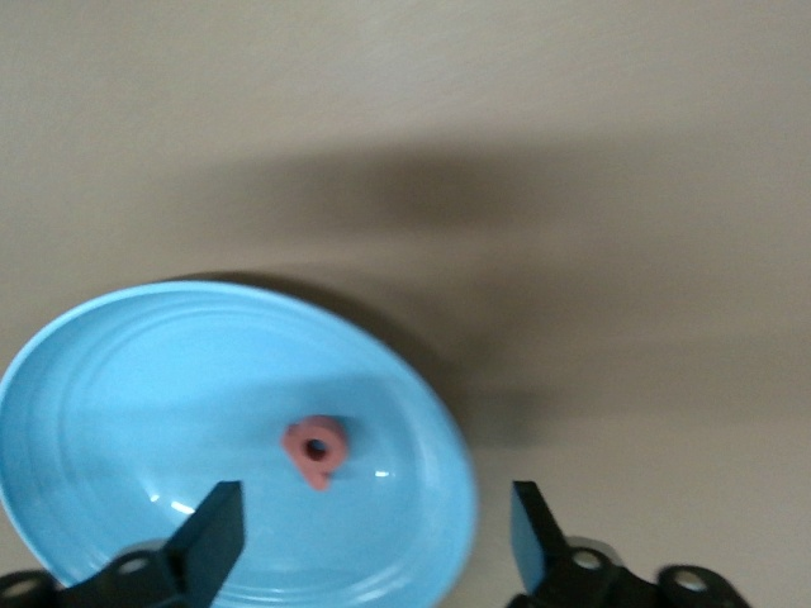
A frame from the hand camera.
Along the tool's pointing axis, how far past the tip is the blue plate at column 159, row 392?
Approximately 4.2 cm.
Before approaching the blue plate at column 159, row 392, how far must I move horizontally and vertically to be lined up?
Shift 9.5 cm left and 2.4 cm up.
